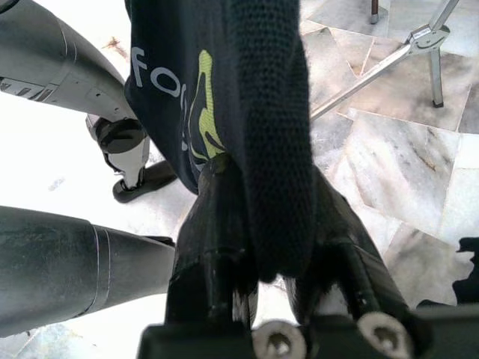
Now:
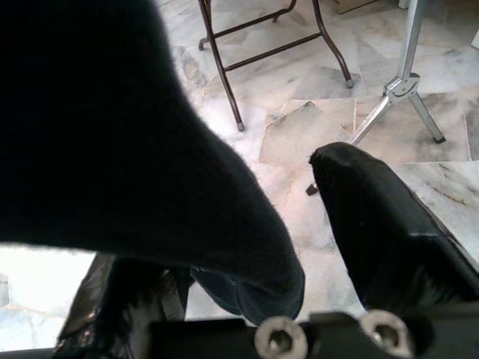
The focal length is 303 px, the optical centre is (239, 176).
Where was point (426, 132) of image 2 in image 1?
[429, 92]
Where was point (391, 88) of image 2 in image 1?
[417, 37]
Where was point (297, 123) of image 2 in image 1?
[307, 49]
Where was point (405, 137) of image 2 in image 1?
[407, 93]
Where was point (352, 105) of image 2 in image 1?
[368, 45]
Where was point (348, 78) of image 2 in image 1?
[374, 12]
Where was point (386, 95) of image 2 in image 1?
[409, 43]
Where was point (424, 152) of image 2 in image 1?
[419, 112]
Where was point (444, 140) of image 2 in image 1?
[442, 105]
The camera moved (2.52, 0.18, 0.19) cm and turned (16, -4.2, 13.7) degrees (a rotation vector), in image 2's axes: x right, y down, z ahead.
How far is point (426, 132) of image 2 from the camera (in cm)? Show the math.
Same point in image 1: (429, 92)
Lens distortion: small
Corrected for the turn = (429, 92) rotated by (-16, 4.2, -13.7) degrees = (434, 132)
Parallax in x = 434 - 426 = 8 px, too small to triangulate
Estimated depth: about 100.4 cm
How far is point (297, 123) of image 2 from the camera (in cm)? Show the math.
Same point in image 1: (307, 49)
Lens distortion: small
Corrected for the turn = (307, 49) rotated by (-16, 4.2, -13.7) degrees = (304, 124)
Parallax in x = 304 - 297 = 7 px, too small to triangulate
Estimated depth: about 111.0 cm
